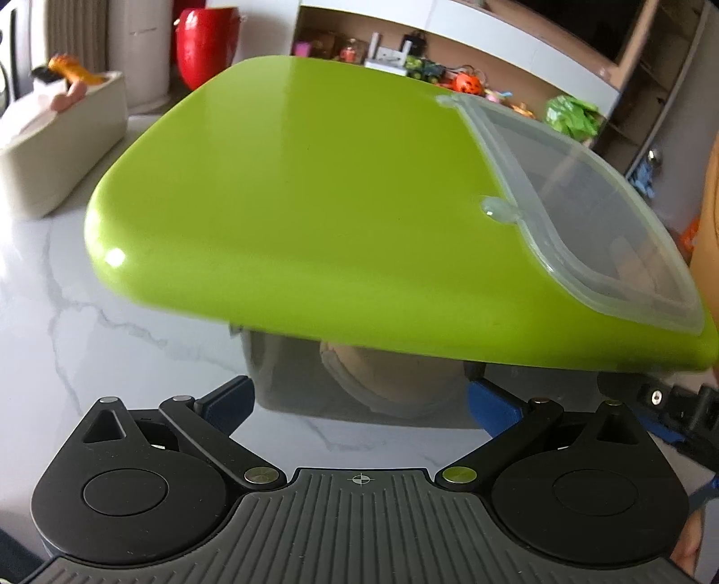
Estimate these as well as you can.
Measure the table at x=90, y=342 to the spot at pixel x=128, y=358, straight line. [inches] Digits only.
1.6
Find the real distance, not the image one, between the spot at pixel x=347, y=430 and the spot at pixel x=501, y=71. [inches] Digits only.
78.6
Find the distance between the table at x=90, y=342 and the camera. [inches] Digits only.
7.6
